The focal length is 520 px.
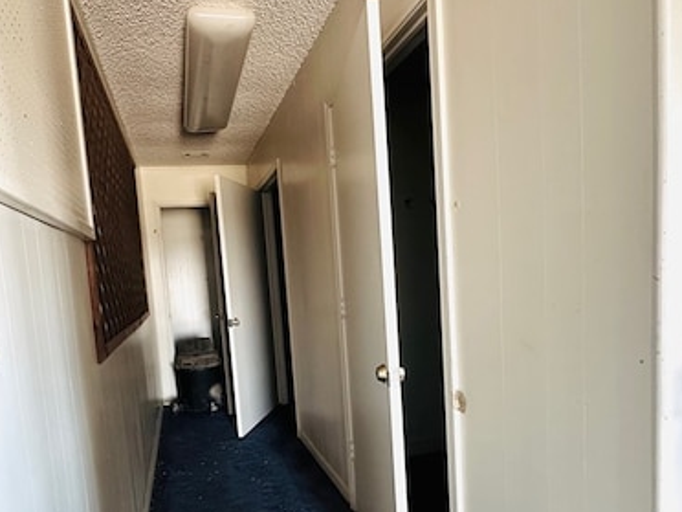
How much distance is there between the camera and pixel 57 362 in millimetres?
1210

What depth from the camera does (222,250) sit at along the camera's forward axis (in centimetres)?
358

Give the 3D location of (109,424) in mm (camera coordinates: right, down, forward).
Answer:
(-862, 626, 1782)

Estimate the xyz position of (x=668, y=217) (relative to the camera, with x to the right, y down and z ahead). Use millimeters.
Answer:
(543, -57, 934)

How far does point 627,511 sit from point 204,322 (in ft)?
15.0

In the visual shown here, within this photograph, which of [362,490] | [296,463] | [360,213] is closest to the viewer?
[360,213]

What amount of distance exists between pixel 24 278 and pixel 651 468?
1281mm

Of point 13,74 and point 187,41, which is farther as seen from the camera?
point 187,41

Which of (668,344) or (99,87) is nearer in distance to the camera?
(668,344)

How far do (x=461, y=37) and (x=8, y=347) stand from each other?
4.22 feet

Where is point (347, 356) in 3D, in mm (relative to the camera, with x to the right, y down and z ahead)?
(21, 480, 2385)

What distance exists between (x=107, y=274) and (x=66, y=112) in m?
0.74

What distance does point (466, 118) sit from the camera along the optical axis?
4.72ft

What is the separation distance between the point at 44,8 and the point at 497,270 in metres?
1.40

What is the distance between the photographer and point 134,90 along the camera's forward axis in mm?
2983

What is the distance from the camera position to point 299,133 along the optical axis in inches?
122

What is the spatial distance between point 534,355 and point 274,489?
2062 mm

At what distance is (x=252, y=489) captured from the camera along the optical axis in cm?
276

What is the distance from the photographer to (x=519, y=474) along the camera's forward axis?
50.6 inches

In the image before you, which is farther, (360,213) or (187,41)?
(187,41)

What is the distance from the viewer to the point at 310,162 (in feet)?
9.41

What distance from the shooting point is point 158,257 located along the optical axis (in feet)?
15.2

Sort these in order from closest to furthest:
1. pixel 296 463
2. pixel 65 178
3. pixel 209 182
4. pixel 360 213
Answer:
pixel 65 178 → pixel 360 213 → pixel 296 463 → pixel 209 182
